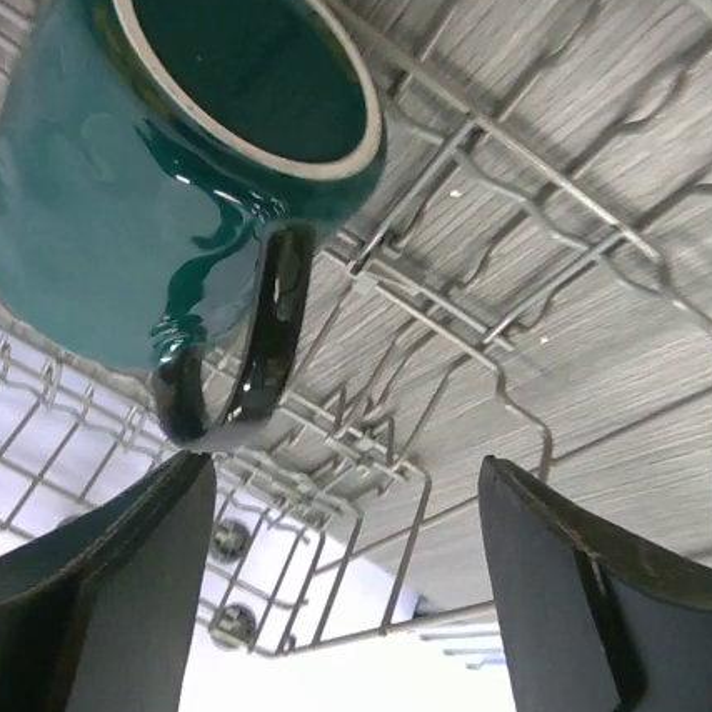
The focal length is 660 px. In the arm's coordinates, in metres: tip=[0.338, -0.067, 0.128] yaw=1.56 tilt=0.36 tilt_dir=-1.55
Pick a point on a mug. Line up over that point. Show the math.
Mug: pixel (185, 137)
Where the gripper would land: (468, 188)
Offset right in the image ≈ -0.043 m
Offset up in the image ≈ 0.058 m
Image right, in the arm's axes = (cos(yaw), sin(yaw)) = (cos(1.56), sin(1.56)) = (0.011, 1.000)
Image up, in the arm's axes = (-sin(yaw), cos(yaw)) = (-1.000, 0.011)
Move = offset right × image right + offset up × image up = -0.043 × (0.011, 1.000) + 0.058 × (-1.000, 0.011) = (-0.058, -0.042) m
Goal = tip + move = (0.338, -0.067) + (-0.058, -0.042) = (0.280, -0.109) m
Length of the move = √((-0.058)² + (-0.042)²) = 0.072 m
Lined up before moving (within 0.02 m)? 0.072 ≥ 0.02, so no
